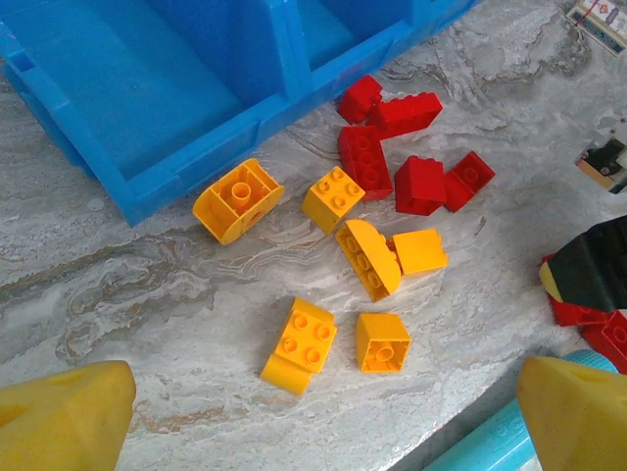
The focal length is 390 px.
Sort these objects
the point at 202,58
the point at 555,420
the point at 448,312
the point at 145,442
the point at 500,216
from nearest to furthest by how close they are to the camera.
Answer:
1. the point at 555,420
2. the point at 145,442
3. the point at 448,312
4. the point at 202,58
5. the point at 500,216

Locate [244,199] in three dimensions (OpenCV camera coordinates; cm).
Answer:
(-5.2, -2.5, 26.9)

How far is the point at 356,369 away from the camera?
28.7 centimetres

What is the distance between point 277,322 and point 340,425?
0.09m

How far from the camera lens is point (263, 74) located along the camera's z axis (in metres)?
0.29

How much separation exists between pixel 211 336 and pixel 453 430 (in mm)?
193

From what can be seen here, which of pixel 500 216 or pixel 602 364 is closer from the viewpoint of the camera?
pixel 602 364

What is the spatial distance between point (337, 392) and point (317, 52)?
31.3cm

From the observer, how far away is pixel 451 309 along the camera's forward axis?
0.32 meters

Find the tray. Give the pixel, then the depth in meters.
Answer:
(148, 108), 0.317 meters

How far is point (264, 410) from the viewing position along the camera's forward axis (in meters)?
0.26

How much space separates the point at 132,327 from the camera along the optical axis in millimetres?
262

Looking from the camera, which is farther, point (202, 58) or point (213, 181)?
point (202, 58)

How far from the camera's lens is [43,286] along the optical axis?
258 mm

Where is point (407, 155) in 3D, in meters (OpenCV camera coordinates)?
(0.085, -0.077, 0.366)

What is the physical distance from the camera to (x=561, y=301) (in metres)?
0.31

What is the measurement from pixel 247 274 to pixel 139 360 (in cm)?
9.3

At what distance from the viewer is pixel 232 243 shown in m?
0.30
